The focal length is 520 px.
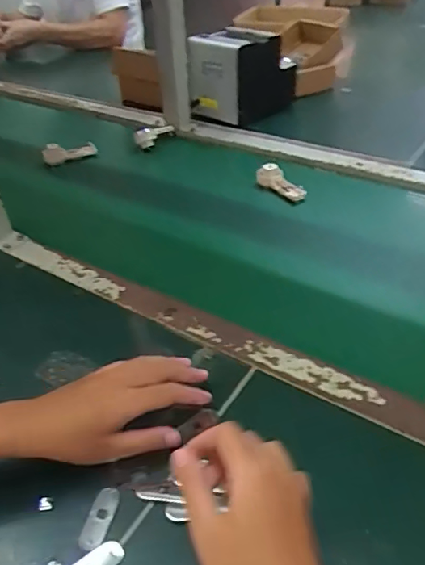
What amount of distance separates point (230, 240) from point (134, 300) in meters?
0.20

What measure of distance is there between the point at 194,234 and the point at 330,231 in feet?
0.66

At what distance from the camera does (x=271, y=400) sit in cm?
47.9

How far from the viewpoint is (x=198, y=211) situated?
0.81 meters

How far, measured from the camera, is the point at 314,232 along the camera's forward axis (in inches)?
28.80

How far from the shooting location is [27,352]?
24.72 inches

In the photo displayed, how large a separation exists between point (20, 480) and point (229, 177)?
57.3cm

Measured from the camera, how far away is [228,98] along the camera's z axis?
3.385ft

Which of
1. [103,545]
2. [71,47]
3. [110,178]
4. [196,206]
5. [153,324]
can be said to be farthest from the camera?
[71,47]

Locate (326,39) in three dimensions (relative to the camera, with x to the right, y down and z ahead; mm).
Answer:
(260, -555, 1175)

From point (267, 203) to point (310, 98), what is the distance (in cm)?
45.0

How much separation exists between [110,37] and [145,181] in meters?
0.85

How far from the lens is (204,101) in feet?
3.34

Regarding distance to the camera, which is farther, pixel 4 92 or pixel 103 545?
pixel 4 92

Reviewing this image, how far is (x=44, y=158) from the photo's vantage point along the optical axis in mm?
918

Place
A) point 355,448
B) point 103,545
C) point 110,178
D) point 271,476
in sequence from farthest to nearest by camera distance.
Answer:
1. point 110,178
2. point 355,448
3. point 103,545
4. point 271,476

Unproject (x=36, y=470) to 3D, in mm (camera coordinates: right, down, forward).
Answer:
(-148, 158, 437)

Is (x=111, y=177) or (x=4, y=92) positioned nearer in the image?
(x=111, y=177)

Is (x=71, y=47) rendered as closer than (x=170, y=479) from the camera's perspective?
No

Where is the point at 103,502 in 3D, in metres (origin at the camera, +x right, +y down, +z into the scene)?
(-0.088, 0.178, 0.422)

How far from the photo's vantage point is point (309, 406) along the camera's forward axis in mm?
472

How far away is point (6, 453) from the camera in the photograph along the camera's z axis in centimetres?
40.5

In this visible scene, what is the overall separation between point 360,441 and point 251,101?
2.740 ft
